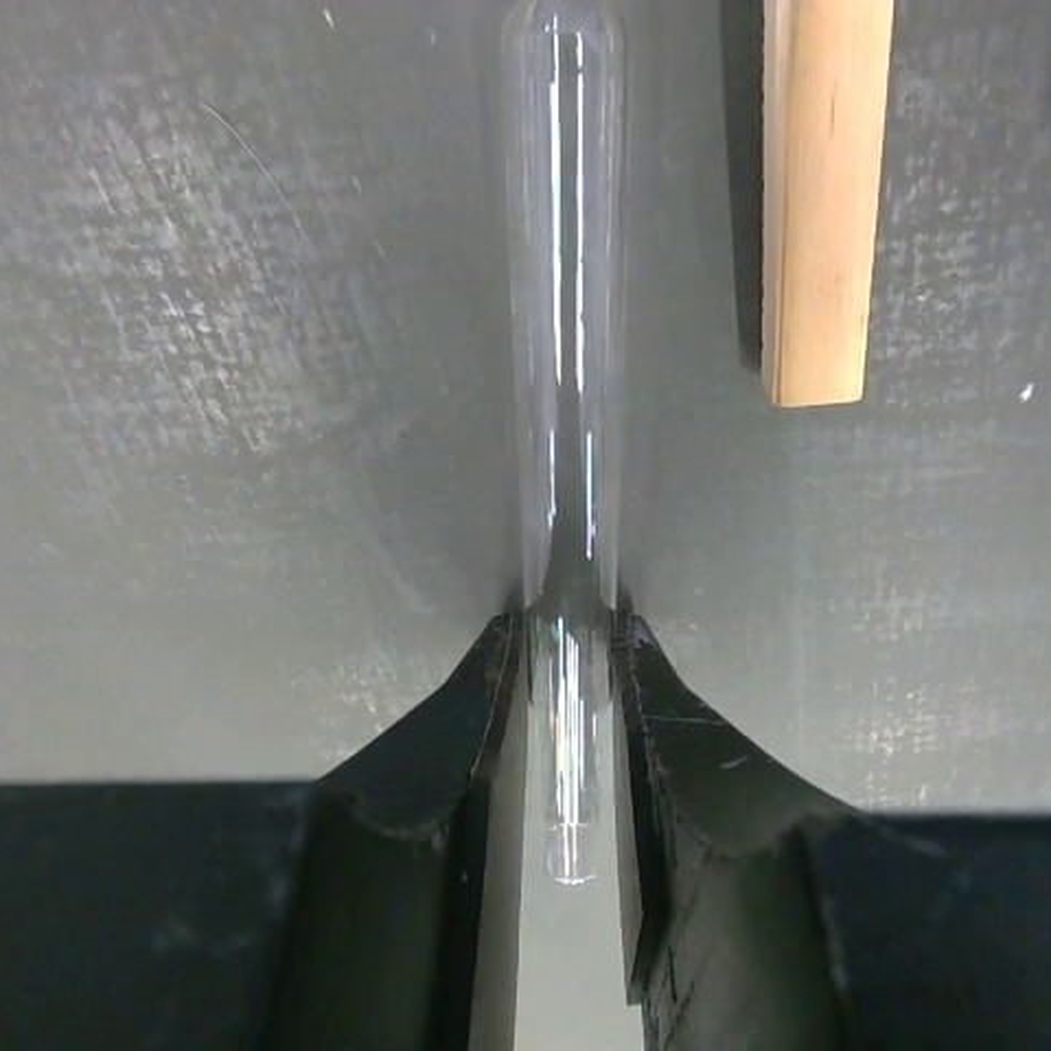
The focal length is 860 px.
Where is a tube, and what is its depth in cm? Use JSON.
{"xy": [561, 44], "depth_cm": 10.3}
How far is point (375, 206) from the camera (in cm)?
11.3
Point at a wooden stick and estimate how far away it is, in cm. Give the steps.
Location: (824, 44)
Edge pixels: (766, 203), (877, 203)
Apparent size = 877 - 766 = 111 px
Real size ≈ 1.3 cm
Depth = focal length × real size / apparent size = 860 × 1.3 / 111 = 10.1 cm
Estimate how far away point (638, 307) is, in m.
0.120
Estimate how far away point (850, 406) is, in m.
0.128
